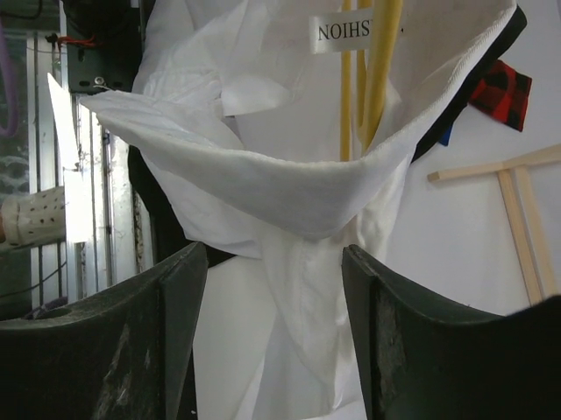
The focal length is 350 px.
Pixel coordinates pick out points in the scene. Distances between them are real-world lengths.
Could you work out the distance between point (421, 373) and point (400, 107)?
9 centimeters

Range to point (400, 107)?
12 centimeters

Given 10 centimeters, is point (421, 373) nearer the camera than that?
Yes

